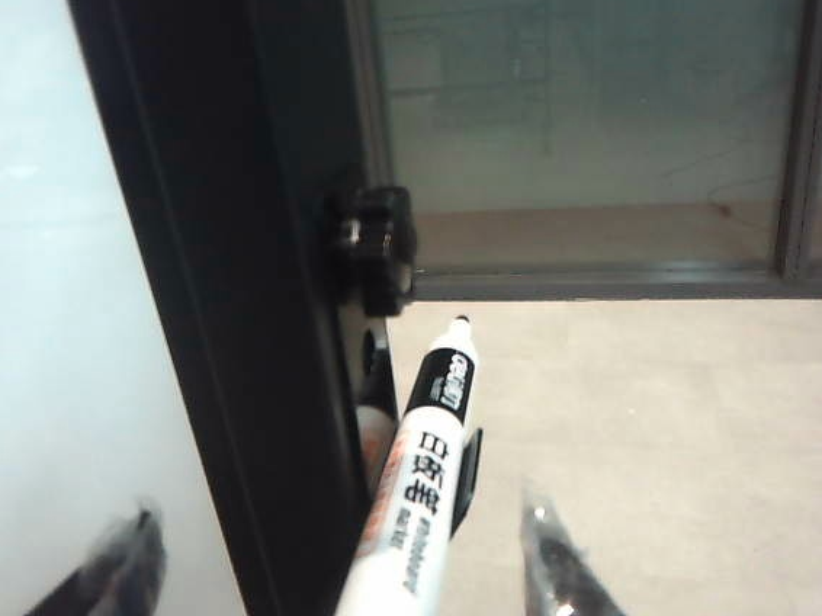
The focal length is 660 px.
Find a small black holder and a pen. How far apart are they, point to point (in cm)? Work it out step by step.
Small black holder: pixel (465, 478), depth ≈ 13.0 cm
Pen: pixel (417, 493), depth ≈ 11.8 cm
Gap in the image plane ≈ 1.0 cm
Depth gap = 13.0 - 11.8 = 1.2 cm
Distance = √(gap in the image plane² + depth gap²) = √(1.0² + 1.2²) = 1.6 cm
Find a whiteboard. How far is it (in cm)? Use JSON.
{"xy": [16, 282], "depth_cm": 12.8}
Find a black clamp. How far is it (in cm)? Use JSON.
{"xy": [375, 246], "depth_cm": 10.5}
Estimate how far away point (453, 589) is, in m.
1.04
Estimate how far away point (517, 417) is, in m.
1.40
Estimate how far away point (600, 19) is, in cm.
156.2
